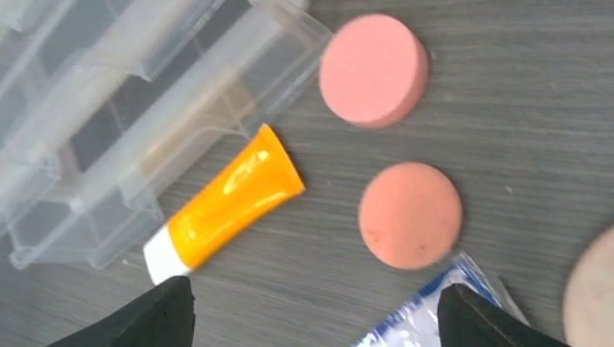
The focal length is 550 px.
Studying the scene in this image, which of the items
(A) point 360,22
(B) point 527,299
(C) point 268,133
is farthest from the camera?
(C) point 268,133

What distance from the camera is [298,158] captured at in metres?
0.316

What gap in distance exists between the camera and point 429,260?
26.0cm

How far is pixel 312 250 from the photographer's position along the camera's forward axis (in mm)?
303

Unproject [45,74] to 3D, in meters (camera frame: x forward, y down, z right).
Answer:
(0.274, -0.047, -0.125)

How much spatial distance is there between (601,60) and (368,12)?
0.398 ft

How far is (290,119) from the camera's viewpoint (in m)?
0.323

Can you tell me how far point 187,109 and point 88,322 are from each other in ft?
0.598

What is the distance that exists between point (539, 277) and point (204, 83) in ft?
0.697

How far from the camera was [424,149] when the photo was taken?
27.6 centimetres

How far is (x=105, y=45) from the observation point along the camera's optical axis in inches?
11.18

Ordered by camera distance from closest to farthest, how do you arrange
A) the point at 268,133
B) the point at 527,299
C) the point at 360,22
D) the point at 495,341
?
the point at 495,341
the point at 527,299
the point at 360,22
the point at 268,133

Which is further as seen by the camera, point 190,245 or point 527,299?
point 190,245

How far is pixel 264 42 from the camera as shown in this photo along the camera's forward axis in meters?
0.314

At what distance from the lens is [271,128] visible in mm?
329

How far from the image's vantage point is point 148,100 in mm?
385

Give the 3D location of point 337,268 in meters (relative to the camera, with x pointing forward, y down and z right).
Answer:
(0.293, 0.051, 0.017)

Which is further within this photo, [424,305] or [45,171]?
[45,171]

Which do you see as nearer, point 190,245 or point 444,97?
point 444,97

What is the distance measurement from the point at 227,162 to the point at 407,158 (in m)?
0.118

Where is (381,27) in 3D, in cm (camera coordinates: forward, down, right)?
(28.0, -7.2, 3.7)

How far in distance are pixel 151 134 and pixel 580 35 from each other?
0.780ft

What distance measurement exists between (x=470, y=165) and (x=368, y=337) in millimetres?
100
